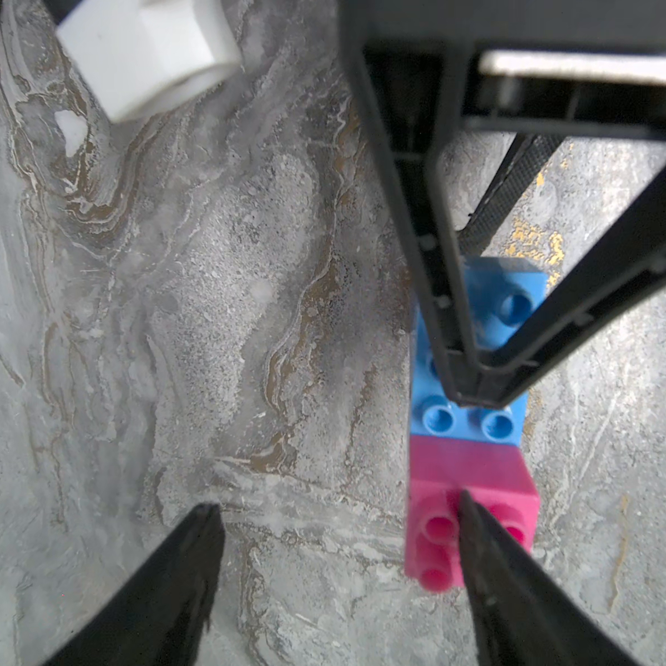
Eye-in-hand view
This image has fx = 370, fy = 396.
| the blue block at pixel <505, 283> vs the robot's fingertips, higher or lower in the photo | Higher |
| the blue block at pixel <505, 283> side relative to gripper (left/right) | Right |
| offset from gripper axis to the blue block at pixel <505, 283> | Right: 4.3 cm / up: 5.1 cm |
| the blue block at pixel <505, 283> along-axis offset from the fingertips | 2.8 cm |
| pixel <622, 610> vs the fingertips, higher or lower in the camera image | Lower |
